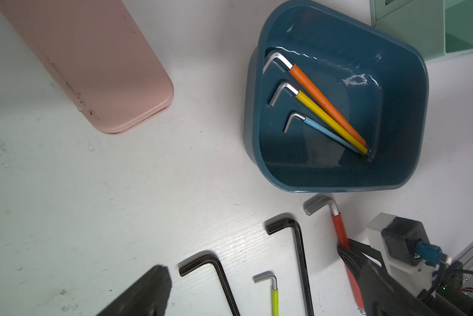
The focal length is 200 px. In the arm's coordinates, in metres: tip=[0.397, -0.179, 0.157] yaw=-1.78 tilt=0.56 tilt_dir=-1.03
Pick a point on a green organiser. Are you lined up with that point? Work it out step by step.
Green organiser: at (456, 11)
Spot straight below the gripper: (212, 195)
Gap right in the image ≈ 0.323 m
Gap up in the image ≈ 0.220 m
Image right, in the arm's axes = (cos(yaw), sin(yaw)) = (cos(-1.78), sin(-1.78)) = (-0.208, -0.978)
Image up, in the arm's axes = (-sin(yaw), cos(yaw)) = (0.978, -0.208)
Move = gap right * image right + gap up * image up = 0.323 * (-0.208, -0.978) + 0.220 * (0.978, -0.208) = (0.148, -0.362) m
New position = tip + move = (0.397, -0.179) + (0.148, -0.362) = (0.545, -0.541) m
Length of the move = sqrt(0.148^2 + (-0.362)^2) = 0.391 m
Lined up (within 0.02 m)? 0.391 >= 0.02, so no
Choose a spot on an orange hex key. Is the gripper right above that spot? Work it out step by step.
Orange hex key: at (294, 70)
Spot straight below the gripper: (212, 195)
Gap right in the image ≈ 0.097 m
Gap up in the image ≈ 0.134 m
Image right, in the arm's axes = (cos(yaw), sin(yaw)) = (cos(-1.78), sin(-1.78)) = (-0.208, -0.978)
Image up, in the arm's axes = (-sin(yaw), cos(yaw)) = (0.978, -0.208)
Move = gap right * image right + gap up * image up = 0.097 * (-0.208, -0.978) + 0.134 * (0.978, -0.208) = (0.111, -0.123) m
New position = tip + move = (0.397, -0.179) + (0.111, -0.123) = (0.508, -0.302) m
Length of the move = sqrt(0.111^2 + (-0.123)^2) = 0.166 m
Lined up (within 0.02 m)? 0.166 >= 0.02, so no
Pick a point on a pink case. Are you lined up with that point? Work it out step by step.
Pink case: at (72, 20)
Spot straight below the gripper: (212, 195)
Gap right in the image ≈ -0.100 m
Gap up in the image ≈ 0.139 m
Image right, in the arm's axes = (cos(yaw), sin(yaw)) = (cos(-1.78), sin(-1.78)) = (-0.208, -0.978)
Image up, in the arm's axes = (-sin(yaw), cos(yaw)) = (0.978, -0.208)
Move = gap right * image right + gap up * image up = -0.100 * (-0.208, -0.978) + 0.139 * (0.978, -0.208) = (0.157, 0.069) m
New position = tip + move = (0.397, -0.179) + (0.157, 0.069) = (0.554, -0.110) m
Length of the move = sqrt(0.157^2 + 0.069^2) = 0.171 m
Lined up (within 0.02 m)? 0.171 >= 0.02, so no
